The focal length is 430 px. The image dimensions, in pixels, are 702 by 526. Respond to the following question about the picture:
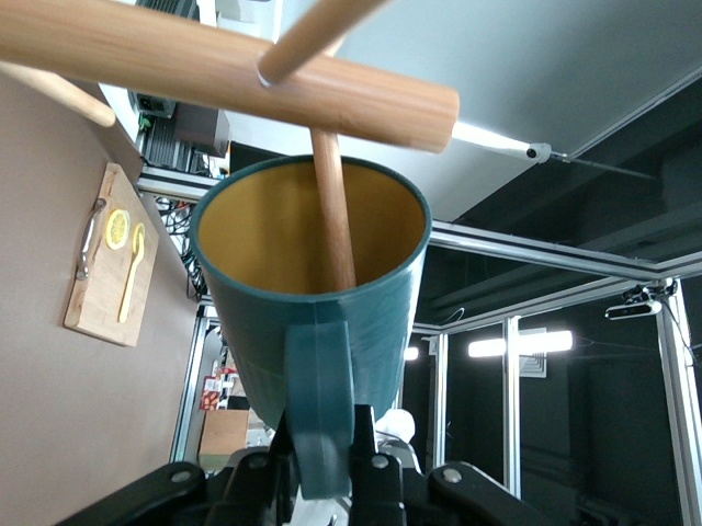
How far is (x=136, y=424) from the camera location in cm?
103.9

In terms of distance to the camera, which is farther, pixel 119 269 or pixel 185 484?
pixel 119 269

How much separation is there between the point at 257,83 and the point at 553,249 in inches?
39.36

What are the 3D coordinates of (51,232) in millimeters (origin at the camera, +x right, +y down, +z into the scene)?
(-346, -40, 481)

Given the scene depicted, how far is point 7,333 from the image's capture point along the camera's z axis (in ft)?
1.384

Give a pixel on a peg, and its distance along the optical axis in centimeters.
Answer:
(333,215), 16.6 centimeters

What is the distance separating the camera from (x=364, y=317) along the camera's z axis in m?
0.128

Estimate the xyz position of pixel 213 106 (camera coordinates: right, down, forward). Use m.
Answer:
(-0.047, -0.054, 0.141)

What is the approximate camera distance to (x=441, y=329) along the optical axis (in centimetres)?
214.9

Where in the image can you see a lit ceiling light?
[520,344]

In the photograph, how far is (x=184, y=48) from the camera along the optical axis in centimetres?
12.7

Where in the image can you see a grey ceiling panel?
(547,67)

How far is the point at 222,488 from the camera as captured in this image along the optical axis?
111 millimetres

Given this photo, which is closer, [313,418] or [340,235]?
[313,418]

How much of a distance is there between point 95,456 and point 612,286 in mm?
1252

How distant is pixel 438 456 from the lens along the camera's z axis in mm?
1938

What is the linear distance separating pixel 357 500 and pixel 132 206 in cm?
74.5

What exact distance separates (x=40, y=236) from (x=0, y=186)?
0.299 feet

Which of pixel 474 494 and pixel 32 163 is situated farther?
pixel 32 163

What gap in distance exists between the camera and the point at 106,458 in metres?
0.832
